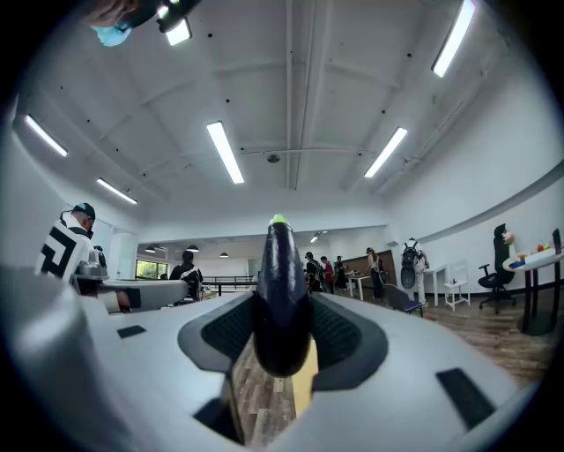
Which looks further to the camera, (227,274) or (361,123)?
(227,274)

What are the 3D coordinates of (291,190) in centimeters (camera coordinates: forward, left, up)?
(378.2, -20.3, 104.3)

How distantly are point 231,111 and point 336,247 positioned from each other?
637.6cm

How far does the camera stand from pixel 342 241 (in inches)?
243.62

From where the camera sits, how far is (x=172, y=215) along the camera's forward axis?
3.484 m

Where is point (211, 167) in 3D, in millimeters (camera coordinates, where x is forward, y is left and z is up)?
(2968, 1857, 1493)

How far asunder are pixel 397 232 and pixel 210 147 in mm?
5372

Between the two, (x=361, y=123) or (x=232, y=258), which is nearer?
(x=361, y=123)

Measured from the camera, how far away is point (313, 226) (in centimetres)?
346.0

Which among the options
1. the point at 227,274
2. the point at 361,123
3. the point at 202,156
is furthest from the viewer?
the point at 227,274

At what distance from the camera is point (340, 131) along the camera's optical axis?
2179 millimetres

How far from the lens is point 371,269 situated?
3.665 meters

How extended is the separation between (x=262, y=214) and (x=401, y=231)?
13.165 ft

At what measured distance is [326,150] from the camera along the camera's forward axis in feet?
6.927

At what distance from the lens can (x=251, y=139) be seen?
238.2 centimetres

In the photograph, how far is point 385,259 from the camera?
153.86 inches

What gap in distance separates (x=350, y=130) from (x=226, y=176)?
3.162m
